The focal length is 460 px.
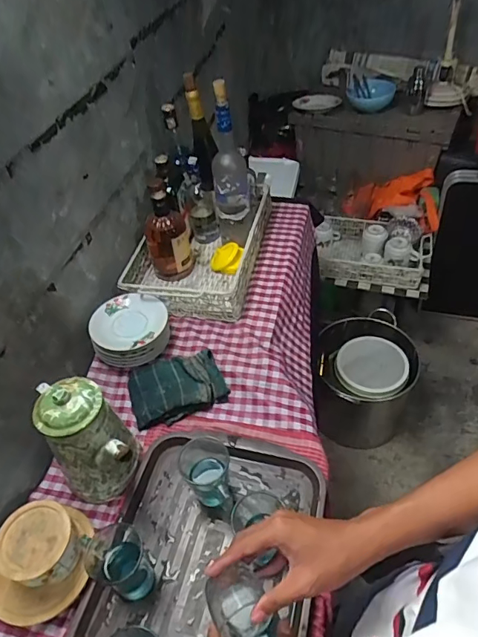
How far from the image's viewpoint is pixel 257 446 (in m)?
0.780

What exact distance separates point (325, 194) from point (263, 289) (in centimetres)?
105.0

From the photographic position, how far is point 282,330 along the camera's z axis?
3.175 feet

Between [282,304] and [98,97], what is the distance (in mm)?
538

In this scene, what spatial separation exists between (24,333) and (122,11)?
0.639 metres

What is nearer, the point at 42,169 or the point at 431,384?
the point at 42,169

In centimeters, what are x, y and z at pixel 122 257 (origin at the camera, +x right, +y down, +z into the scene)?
(-25.8, -13.3, 100.5)

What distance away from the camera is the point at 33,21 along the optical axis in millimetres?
648

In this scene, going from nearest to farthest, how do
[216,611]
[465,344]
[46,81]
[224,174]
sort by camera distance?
1. [216,611]
2. [46,81]
3. [224,174]
4. [465,344]

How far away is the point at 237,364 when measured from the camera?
2.856 ft

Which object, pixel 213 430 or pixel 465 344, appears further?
pixel 465 344

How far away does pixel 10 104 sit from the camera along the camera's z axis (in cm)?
64.4

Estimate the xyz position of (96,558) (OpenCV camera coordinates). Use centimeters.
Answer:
(-18.2, 30.7, 58.4)

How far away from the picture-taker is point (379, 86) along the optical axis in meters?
1.695

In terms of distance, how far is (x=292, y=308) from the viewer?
1.027 metres

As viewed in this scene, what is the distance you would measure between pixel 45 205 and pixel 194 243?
438 mm

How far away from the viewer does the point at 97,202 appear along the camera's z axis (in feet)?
2.912

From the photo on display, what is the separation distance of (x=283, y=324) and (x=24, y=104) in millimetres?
608

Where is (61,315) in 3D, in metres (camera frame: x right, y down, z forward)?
(-0.319, -0.005, 0.821)

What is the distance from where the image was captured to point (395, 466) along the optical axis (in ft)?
4.975

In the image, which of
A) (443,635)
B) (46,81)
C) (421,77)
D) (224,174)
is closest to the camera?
(443,635)

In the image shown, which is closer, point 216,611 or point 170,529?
point 216,611

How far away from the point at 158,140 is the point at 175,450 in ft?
2.249
